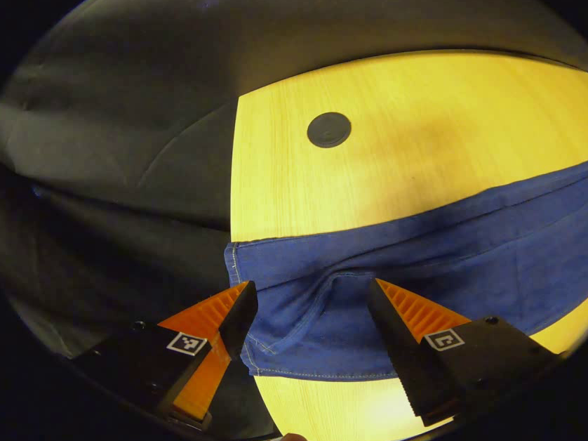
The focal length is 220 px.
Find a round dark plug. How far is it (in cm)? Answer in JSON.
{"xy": [329, 130], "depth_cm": 27.8}
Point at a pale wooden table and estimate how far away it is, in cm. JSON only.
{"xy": [421, 123], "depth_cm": 23.7}
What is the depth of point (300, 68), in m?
0.304
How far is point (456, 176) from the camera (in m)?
0.205
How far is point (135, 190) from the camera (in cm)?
41.4
